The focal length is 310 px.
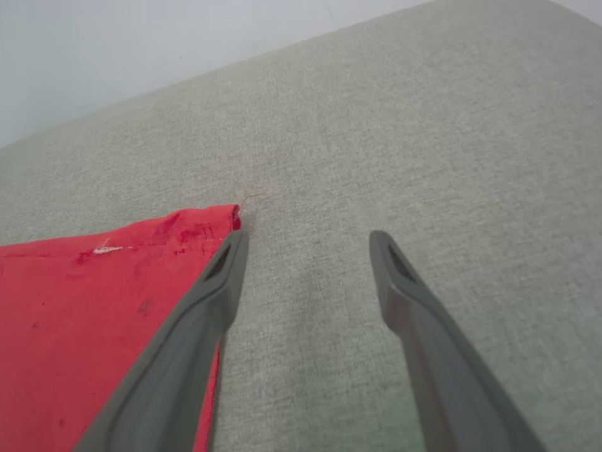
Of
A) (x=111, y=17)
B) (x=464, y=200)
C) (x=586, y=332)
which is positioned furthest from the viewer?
(x=111, y=17)

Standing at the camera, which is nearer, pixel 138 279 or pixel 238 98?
pixel 138 279

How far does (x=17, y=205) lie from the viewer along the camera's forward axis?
0.245 meters

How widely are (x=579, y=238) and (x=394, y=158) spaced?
0.311ft

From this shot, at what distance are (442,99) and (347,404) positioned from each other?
187 millimetres

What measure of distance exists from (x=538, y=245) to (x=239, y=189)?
6.19 inches

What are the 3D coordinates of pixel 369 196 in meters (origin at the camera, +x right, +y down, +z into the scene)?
(0.037, -0.016, 0.165)

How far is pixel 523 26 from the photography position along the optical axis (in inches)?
9.20

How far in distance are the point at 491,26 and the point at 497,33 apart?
0.58 inches

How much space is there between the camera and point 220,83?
0.290 metres

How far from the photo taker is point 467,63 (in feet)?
0.707

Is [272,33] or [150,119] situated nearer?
[150,119]

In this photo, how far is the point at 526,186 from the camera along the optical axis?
0.149 meters

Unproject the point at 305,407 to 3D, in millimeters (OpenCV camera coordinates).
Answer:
(2, 71, 119)

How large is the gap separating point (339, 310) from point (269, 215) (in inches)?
2.63

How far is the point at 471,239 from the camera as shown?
0.458ft

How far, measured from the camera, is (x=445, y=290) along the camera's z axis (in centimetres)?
13.0

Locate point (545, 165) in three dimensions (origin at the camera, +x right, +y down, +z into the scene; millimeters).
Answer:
(127, -31, 153)

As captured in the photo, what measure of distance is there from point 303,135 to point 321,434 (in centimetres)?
16.7

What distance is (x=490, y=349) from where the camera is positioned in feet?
0.379

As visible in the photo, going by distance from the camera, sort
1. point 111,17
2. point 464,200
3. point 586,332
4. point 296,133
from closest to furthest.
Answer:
point 586,332 → point 464,200 → point 296,133 → point 111,17

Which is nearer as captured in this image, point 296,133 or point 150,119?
point 296,133

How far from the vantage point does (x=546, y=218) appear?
0.138 m
